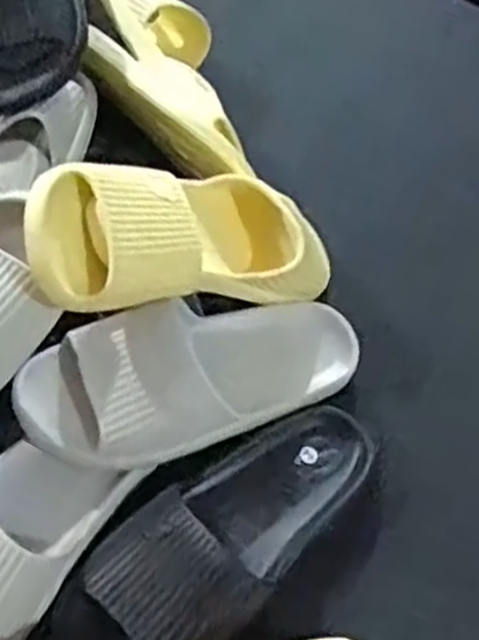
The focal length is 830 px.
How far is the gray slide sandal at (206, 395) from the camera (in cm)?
62.1
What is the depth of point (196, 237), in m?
0.575
